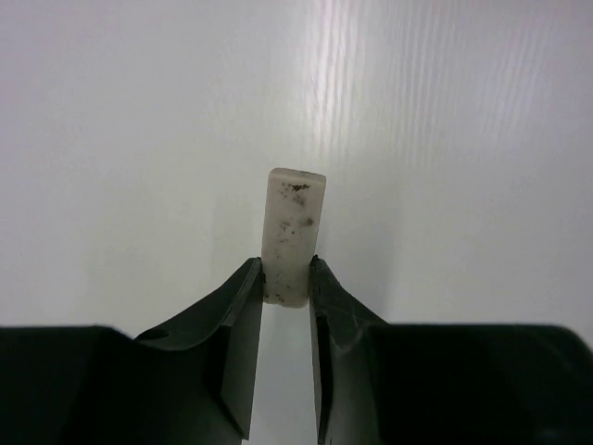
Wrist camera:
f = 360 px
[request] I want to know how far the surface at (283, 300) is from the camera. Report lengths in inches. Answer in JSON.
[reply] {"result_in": 5.6}
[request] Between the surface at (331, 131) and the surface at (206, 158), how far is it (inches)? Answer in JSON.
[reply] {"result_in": 3.2}
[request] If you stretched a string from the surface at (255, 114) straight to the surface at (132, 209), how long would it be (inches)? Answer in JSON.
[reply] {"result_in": 4.1}
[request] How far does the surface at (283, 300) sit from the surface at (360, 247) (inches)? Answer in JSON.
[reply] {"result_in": 4.0}
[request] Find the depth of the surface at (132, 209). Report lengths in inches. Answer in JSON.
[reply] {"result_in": 9.5}
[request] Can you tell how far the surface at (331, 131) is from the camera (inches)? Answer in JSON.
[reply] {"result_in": 8.7}
